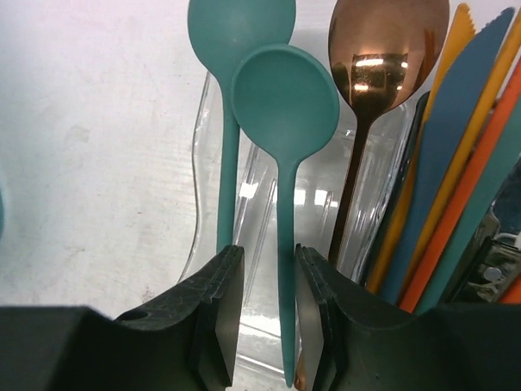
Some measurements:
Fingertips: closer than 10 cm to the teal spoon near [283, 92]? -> yes
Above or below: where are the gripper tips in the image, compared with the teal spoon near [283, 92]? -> below
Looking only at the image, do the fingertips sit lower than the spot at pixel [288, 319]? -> no
